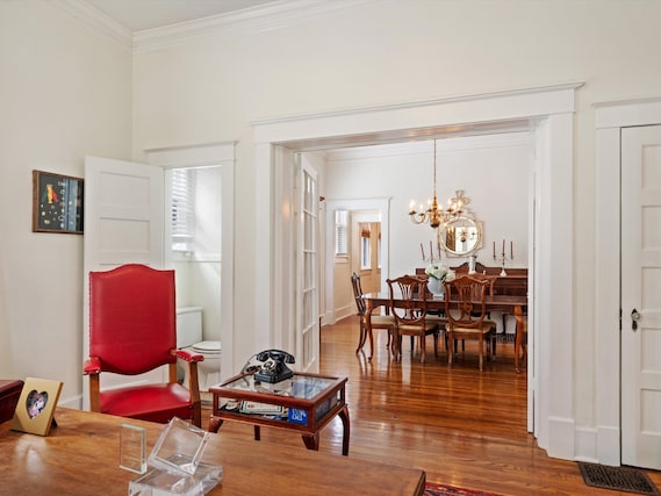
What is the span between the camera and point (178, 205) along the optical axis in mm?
4595

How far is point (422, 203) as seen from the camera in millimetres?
7676

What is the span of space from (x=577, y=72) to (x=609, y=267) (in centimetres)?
119

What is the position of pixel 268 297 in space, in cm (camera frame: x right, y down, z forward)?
(-47, 38, 336)

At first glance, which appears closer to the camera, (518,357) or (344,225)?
(518,357)

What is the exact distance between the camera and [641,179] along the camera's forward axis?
2.61 meters

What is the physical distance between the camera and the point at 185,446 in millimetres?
1163

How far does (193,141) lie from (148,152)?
48cm

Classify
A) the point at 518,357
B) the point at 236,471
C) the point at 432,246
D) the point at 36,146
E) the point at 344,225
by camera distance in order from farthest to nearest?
the point at 344,225 → the point at 432,246 → the point at 518,357 → the point at 36,146 → the point at 236,471

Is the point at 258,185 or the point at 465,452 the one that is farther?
the point at 258,185

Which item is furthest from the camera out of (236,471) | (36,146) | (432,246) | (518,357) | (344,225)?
(344,225)

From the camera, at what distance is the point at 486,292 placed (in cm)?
636

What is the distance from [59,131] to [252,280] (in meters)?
1.77

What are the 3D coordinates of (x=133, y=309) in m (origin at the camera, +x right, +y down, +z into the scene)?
(-1.20, 0.37, 2.68)

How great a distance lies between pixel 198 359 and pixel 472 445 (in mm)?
1847

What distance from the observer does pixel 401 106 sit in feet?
10.0

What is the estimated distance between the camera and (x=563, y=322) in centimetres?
270

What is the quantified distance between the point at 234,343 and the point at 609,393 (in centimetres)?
254

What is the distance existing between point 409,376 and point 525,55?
3.14m

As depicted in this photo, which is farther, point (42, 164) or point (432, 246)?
point (432, 246)

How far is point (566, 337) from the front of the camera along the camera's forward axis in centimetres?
270

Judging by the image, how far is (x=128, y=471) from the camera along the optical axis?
119cm

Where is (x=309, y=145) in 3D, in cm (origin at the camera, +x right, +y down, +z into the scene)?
(-17, -80, 349)
